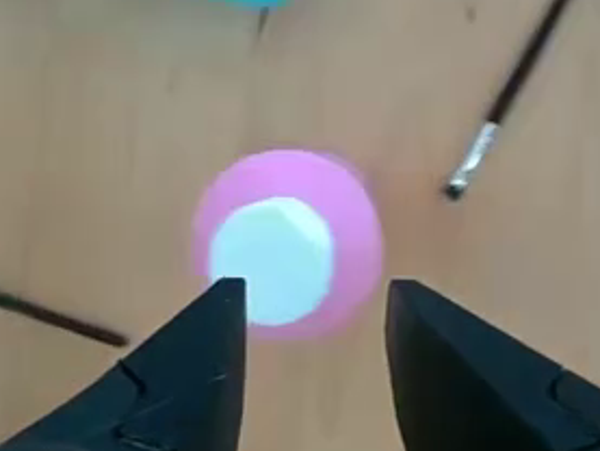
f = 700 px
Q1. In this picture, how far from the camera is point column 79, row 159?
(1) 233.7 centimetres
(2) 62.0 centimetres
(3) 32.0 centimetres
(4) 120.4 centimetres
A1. 3

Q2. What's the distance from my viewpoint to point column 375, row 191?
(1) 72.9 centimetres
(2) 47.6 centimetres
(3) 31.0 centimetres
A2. 3

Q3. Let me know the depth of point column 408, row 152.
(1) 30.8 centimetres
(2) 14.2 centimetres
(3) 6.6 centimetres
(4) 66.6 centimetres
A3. 1

